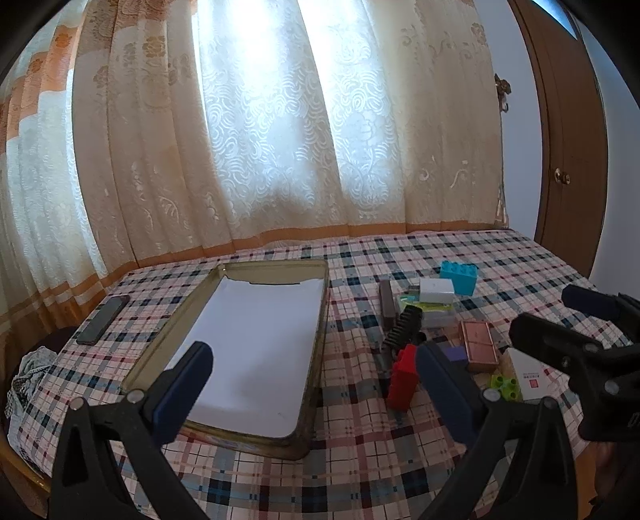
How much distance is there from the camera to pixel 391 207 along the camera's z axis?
1.786ft

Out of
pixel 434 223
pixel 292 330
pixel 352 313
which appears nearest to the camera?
pixel 292 330

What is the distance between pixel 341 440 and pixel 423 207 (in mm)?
548

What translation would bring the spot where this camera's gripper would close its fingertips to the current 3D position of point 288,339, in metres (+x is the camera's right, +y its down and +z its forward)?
(-0.030, 0.048, 0.170)

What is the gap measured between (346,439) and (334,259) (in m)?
0.364

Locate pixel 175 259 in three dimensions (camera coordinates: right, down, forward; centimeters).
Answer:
(-36.8, -3.7, 58.3)

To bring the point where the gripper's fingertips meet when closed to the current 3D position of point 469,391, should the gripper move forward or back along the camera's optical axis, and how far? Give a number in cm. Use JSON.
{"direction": "back", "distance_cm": 6.9}

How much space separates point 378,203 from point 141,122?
607mm

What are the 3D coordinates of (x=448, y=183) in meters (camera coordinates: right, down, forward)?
(0.338, -0.225, 0.511)

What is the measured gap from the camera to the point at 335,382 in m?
0.241

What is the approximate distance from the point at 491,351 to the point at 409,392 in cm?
12.9

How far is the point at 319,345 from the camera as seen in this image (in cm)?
25.1

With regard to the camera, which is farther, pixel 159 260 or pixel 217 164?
pixel 159 260

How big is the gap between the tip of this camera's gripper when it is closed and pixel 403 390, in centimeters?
11.5

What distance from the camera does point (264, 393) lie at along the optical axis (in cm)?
22.9

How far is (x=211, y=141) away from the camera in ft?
1.412

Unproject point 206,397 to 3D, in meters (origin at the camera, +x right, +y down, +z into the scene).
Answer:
(-0.116, 0.135, 0.224)

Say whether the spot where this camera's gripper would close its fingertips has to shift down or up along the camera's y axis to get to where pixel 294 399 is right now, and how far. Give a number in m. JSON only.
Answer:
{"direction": "down", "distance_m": 0.091}

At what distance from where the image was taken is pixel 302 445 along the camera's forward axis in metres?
0.157

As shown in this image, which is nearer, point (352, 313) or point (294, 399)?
point (294, 399)

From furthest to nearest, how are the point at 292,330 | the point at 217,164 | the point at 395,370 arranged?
the point at 217,164 > the point at 292,330 > the point at 395,370

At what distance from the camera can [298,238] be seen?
588 millimetres

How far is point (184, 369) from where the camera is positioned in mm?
76

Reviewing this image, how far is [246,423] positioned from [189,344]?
0.152 meters

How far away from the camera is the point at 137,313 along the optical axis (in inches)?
15.13

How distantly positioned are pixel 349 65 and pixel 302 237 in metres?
0.425
